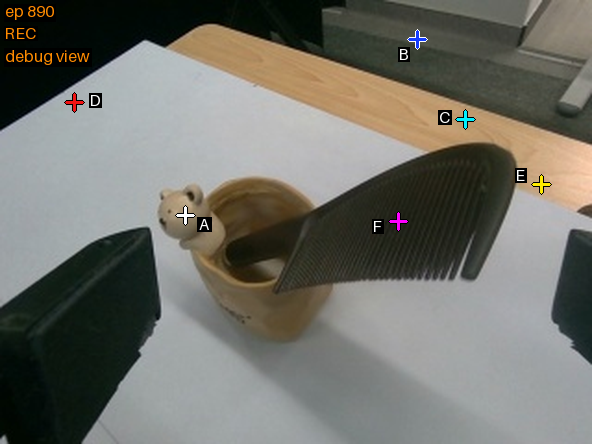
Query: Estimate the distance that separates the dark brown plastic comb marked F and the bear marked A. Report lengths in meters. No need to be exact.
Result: 0.12 m.
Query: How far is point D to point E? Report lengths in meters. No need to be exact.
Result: 0.49 m.
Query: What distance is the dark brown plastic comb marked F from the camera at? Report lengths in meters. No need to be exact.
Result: 0.12 m.
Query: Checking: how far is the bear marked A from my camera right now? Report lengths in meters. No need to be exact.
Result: 0.20 m.
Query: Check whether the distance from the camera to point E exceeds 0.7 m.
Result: No.
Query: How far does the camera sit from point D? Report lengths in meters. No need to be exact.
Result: 0.47 m.
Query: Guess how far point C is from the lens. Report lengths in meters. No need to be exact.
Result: 0.38 m.
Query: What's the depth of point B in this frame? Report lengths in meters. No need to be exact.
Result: 1.61 m.
